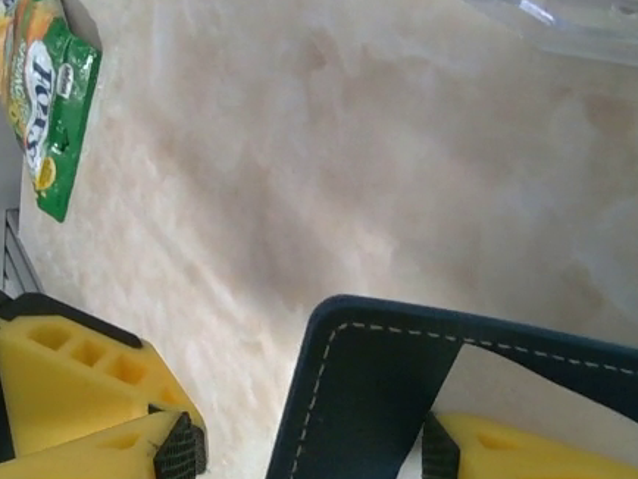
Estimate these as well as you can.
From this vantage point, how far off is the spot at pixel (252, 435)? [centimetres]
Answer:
It's about 23.1 centimetres away.
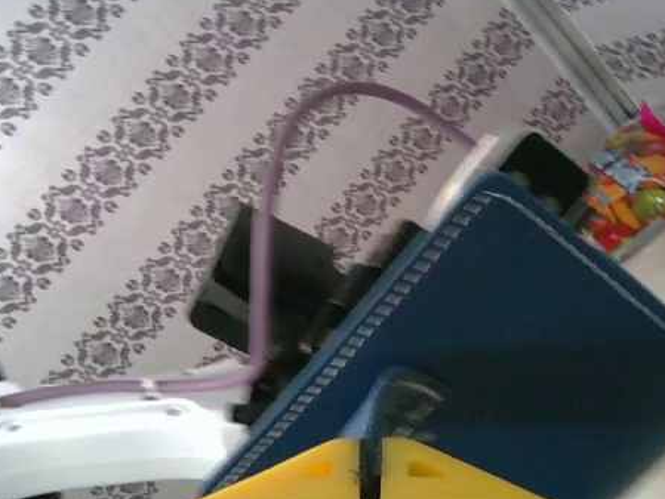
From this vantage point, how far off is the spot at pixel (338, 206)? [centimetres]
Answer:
It's about 78.6 centimetres away.
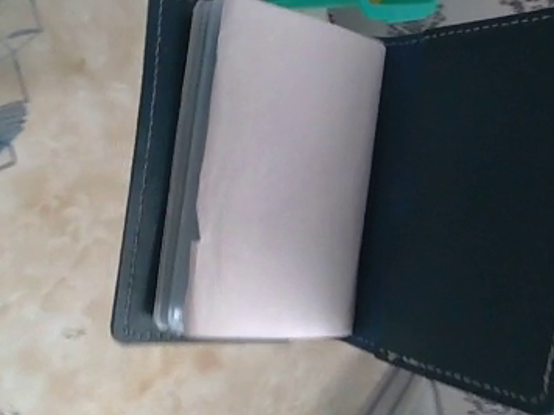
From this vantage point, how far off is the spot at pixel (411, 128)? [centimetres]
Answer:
It's about 18.8 centimetres away.
